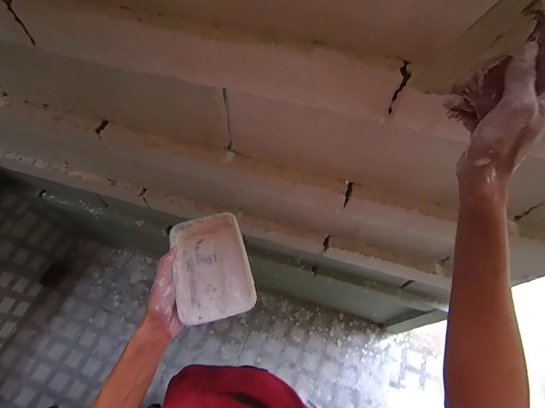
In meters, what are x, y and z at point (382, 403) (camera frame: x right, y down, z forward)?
(0.535, 0.971, 1.343)

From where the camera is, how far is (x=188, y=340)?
1.411 metres

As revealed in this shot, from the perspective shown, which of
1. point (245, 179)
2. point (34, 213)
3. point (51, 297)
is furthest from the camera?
point (51, 297)

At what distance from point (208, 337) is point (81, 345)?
0.615 meters

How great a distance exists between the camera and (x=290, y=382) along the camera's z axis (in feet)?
4.441

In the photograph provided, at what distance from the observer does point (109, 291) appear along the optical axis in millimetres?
1491

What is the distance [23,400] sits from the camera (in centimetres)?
121.6

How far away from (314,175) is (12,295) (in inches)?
60.76

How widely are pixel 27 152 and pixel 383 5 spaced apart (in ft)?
3.661

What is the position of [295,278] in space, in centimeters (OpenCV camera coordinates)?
(13.1, 42.2, 156.9)

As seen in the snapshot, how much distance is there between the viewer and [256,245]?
1129mm

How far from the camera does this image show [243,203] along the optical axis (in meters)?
0.876

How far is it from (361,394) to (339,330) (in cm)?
29.5

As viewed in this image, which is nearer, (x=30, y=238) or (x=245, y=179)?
(x=245, y=179)

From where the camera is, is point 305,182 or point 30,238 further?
point 30,238

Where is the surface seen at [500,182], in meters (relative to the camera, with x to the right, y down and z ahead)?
(0.211, -0.020, 0.256)

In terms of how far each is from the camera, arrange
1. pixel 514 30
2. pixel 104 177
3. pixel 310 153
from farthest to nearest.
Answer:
pixel 104 177, pixel 310 153, pixel 514 30

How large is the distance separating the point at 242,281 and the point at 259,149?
0.978 feet

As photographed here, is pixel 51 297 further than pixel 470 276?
Yes

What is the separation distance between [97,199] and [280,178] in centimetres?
93.3

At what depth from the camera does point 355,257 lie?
83.6 centimetres

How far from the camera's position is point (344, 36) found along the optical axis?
395mm

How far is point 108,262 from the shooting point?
1.561 m
